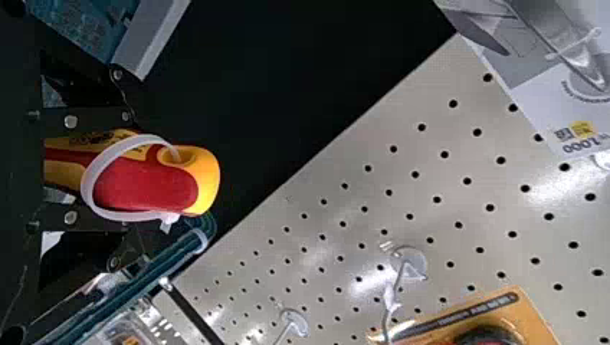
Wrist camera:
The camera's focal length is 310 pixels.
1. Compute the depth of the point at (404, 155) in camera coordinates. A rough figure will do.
The camera is 27 cm from the point at (404, 155).
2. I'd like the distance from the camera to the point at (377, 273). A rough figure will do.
Roughly 31 cm from the viewpoint.
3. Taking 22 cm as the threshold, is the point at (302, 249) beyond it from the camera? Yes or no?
Yes
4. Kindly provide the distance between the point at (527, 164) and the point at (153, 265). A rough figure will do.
About 27 cm.
